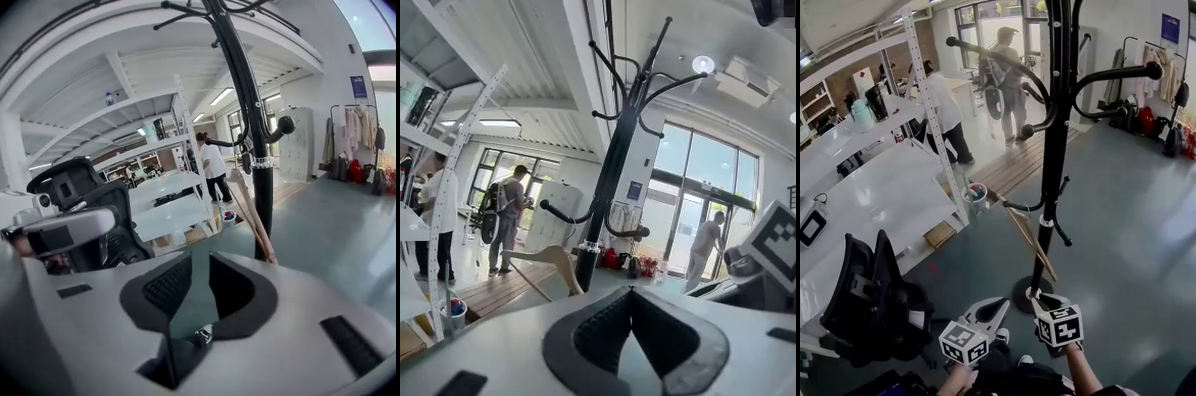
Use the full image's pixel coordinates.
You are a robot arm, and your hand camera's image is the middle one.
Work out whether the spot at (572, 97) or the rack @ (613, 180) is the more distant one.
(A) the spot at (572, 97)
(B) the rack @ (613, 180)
A
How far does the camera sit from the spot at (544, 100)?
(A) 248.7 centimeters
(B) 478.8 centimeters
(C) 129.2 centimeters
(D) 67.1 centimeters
A
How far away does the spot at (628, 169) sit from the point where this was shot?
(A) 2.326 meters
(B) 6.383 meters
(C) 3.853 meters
C
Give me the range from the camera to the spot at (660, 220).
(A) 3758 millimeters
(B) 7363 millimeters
A
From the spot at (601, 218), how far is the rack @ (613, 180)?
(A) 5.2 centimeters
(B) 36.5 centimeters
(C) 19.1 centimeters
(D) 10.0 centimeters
D
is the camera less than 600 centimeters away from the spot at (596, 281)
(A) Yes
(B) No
A
